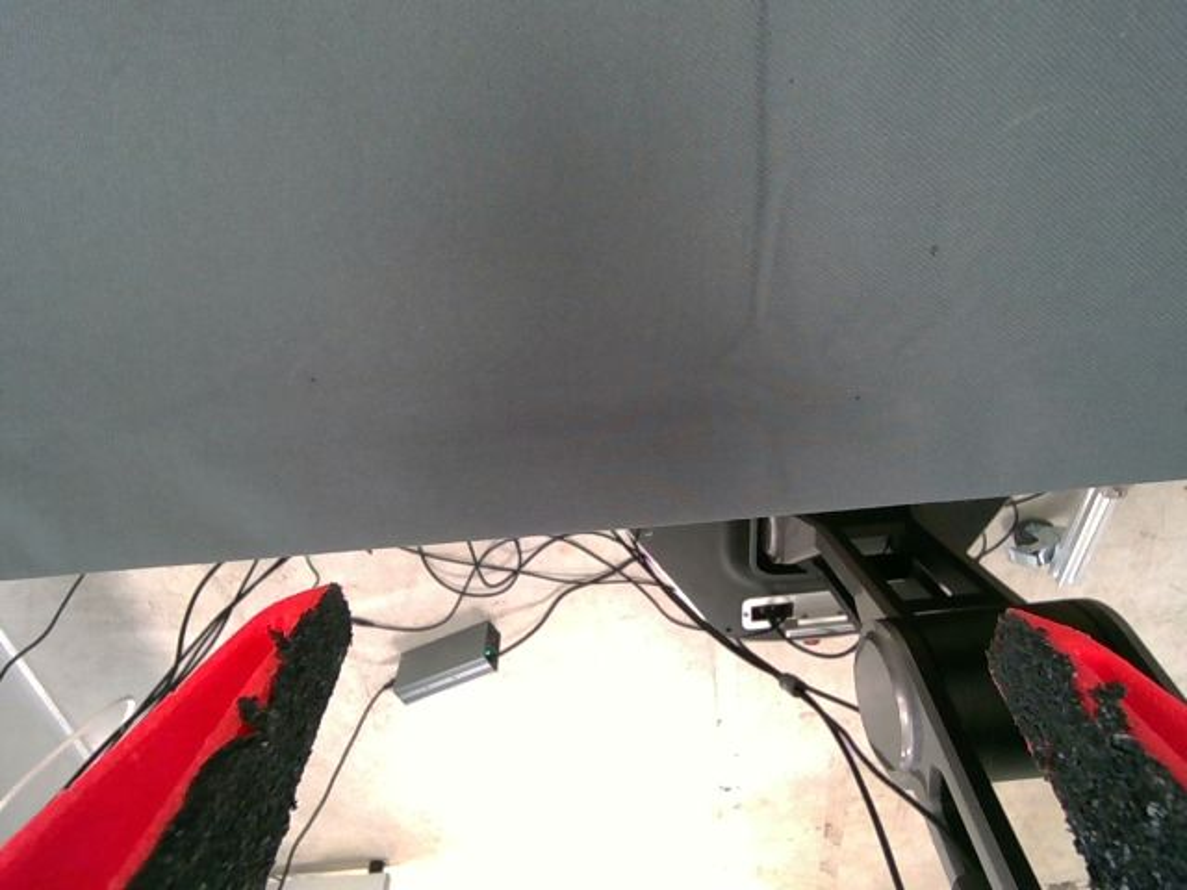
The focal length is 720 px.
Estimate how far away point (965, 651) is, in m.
0.508
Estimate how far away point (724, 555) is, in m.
0.955
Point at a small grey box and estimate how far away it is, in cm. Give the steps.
Pixel: (459, 657)
Edge pixels: (396, 680), (499, 642)
Apparent span = √((499 − 396)² + (680 − 642)²) = 110 px
Actual span ≈ 21.6 cm
Distance from the camera = focal length × actual span ÷ apparent span = 720 × 21.6 ÷ 110 = 141.4 cm
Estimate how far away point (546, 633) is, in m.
1.434
